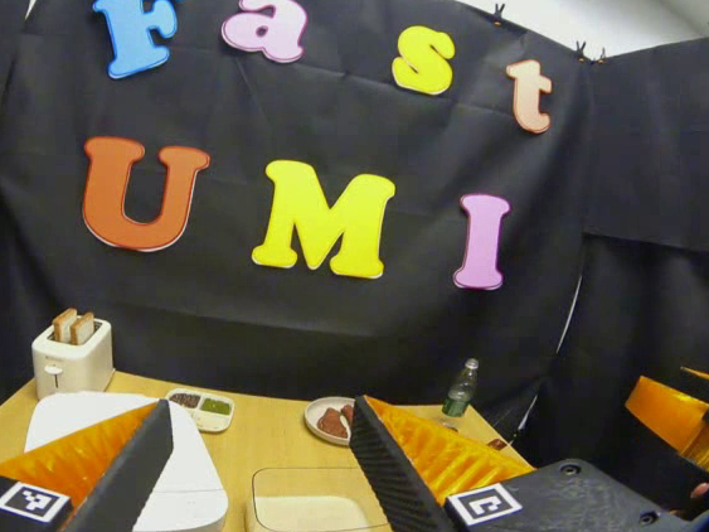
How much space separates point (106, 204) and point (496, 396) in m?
1.262

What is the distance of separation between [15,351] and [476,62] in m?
1.621

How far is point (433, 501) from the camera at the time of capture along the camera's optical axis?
8.2cm

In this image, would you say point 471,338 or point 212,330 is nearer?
point 212,330

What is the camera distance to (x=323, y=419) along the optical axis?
83.2cm

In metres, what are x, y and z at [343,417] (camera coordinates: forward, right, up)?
(0.866, -0.011, -0.396)

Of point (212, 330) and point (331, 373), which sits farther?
point (331, 373)

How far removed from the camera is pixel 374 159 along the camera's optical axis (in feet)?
3.241

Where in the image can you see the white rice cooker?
[181,502]

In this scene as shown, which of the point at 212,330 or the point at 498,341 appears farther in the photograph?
the point at 498,341

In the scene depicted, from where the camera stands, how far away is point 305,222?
3.215ft

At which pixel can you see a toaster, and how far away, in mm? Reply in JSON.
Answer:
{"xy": [71, 353], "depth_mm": 586}

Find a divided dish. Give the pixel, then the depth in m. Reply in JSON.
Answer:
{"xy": [200, 410], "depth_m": 0.764}

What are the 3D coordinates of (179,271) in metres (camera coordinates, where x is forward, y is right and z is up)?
(0.911, -0.422, -0.022)

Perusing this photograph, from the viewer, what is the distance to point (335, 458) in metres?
0.713

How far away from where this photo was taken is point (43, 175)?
749 mm

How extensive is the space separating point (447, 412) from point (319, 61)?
3.332 ft

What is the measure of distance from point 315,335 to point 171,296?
1.264ft

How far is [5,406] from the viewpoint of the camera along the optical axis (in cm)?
50.2

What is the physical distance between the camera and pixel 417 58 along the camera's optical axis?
37.42 inches
